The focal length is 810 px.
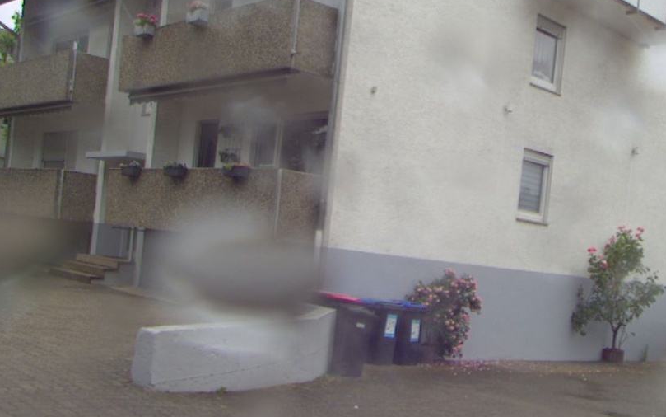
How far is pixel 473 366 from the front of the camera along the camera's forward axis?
1540 cm

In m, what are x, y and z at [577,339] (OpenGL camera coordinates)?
(5.68, -2.92, -18.31)

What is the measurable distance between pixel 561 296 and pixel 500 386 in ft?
18.1

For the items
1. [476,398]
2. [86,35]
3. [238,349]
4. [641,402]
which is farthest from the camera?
[86,35]

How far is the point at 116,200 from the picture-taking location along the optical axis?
1764 cm

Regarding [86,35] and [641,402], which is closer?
[641,402]

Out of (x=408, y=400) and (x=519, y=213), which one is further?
(x=519, y=213)

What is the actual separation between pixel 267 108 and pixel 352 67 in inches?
126

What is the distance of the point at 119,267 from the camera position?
18.5 metres

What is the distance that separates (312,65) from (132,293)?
677cm

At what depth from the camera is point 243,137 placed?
1707cm

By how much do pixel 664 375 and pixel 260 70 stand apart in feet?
37.0

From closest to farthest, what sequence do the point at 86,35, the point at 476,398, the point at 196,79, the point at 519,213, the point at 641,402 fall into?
the point at 476,398 < the point at 641,402 < the point at 196,79 < the point at 519,213 < the point at 86,35

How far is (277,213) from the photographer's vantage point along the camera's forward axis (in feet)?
43.9

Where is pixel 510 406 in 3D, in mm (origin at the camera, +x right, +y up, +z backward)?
(2404, -2569, -10687)

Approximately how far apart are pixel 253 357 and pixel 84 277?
1084cm

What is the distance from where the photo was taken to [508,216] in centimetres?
1655

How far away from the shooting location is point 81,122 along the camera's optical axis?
2336 cm

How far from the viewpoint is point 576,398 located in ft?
40.7

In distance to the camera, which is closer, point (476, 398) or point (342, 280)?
point (476, 398)

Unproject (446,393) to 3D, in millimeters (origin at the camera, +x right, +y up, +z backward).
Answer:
(1592, -2491, -11159)

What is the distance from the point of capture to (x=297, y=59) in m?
13.5

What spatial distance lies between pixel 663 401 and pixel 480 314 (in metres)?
3.67
